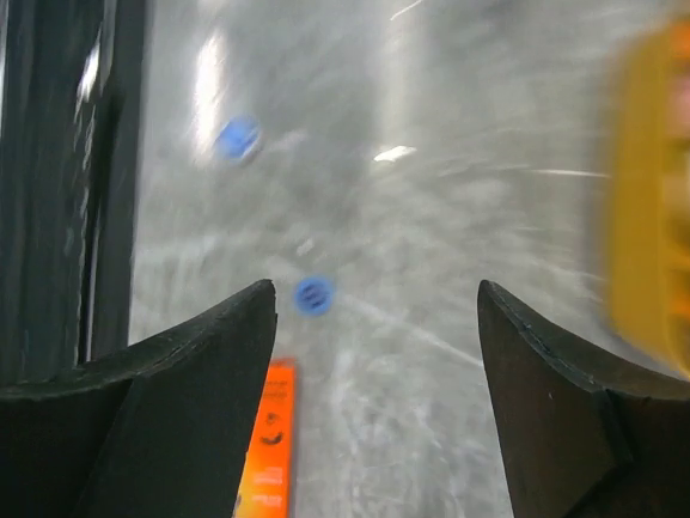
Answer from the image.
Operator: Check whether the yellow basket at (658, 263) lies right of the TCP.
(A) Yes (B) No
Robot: A
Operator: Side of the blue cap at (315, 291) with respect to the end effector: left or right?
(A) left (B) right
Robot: A
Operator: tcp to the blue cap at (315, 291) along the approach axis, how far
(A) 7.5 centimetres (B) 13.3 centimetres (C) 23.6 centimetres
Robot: B
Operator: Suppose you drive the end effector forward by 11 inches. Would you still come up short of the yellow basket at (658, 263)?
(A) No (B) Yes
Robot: A
